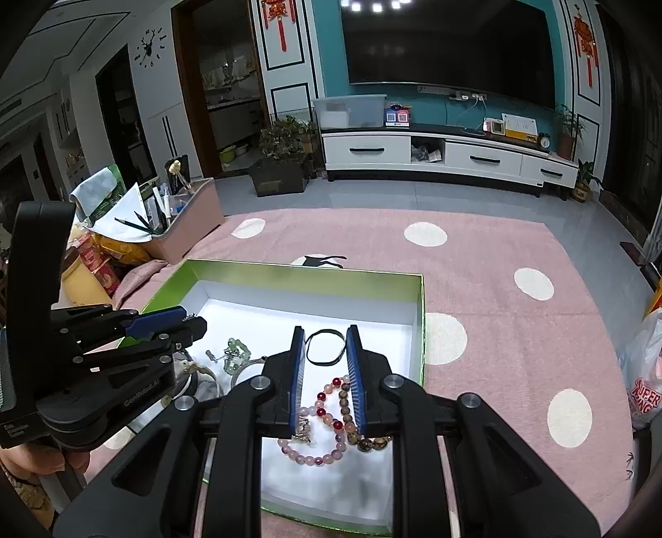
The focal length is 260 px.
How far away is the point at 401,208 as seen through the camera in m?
1.38

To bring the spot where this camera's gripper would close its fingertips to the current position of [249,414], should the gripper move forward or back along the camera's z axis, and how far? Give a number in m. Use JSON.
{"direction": "back", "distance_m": 0.068}

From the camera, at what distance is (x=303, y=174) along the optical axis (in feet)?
5.45

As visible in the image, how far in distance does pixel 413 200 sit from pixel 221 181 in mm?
1886

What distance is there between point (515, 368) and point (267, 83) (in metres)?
2.23

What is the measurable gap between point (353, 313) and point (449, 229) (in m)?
0.25

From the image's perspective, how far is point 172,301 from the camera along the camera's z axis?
26.3 centimetres

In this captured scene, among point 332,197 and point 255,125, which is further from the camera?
point 255,125

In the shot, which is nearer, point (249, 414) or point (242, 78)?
point (249, 414)

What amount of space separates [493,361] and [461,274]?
135 millimetres

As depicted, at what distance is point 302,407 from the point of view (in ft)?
0.66

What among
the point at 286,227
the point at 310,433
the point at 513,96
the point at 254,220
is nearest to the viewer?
the point at 310,433

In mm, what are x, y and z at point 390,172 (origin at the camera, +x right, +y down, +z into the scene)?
(442, -671, 1657)

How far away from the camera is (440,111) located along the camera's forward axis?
4.922ft

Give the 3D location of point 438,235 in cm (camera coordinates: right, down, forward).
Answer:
(18.1, -5.4, 38.6)

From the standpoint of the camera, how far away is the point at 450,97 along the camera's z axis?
55.05 inches

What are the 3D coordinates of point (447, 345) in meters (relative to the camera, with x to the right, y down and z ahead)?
(0.123, 0.079, 0.234)

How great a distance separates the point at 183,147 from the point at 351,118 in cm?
182.6

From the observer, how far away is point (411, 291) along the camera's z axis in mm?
228

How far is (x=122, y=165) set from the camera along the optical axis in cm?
255.1

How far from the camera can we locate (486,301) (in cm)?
26.8

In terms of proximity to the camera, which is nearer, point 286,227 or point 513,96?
point 286,227

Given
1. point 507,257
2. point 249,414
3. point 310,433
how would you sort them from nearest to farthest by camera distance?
1. point 249,414
2. point 310,433
3. point 507,257

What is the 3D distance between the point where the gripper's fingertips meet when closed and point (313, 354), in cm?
13.0

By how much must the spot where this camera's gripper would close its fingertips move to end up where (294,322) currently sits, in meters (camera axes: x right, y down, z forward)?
(-0.039, 0.024, 0.153)

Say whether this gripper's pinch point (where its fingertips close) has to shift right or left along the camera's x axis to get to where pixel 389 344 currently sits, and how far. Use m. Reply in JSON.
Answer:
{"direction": "right", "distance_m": 0.062}

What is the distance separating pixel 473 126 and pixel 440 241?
177.8 cm
